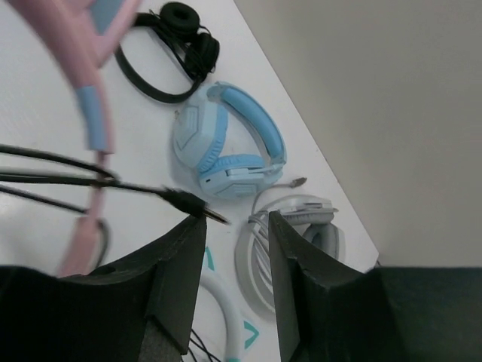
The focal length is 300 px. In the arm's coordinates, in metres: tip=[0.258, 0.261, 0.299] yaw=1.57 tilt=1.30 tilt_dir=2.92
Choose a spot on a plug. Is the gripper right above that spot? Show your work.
Plug: pixel (192, 204)
Where the gripper would land: (101, 258)
Gap right in the image ~ -0.028 m (measured parallel to the ground, though from here the point appears right of the landing spot)
Gap up in the image ~ 0.000 m
Image right, in the arm's axes = (cos(yaw), sin(yaw)) = (cos(1.57), sin(1.57)) = (0.001, 1.000)
Image up, in the arm's axes = (-sin(yaw), cos(yaw)) = (-1.000, 0.001)
Move = gap right * image right + gap up * image up = -0.028 * (0.001, 1.000) + 0.000 * (-1.000, 0.001) = (0.000, -0.028) m
New position = tip + move = (0.258, 0.261) + (0.000, -0.028) = (0.258, 0.233) m
Length of the move = sqrt(0.000**2 + (-0.028)**2) = 0.028 m
Lined up (within 0.02 m)? 0.028 >= 0.02, so no
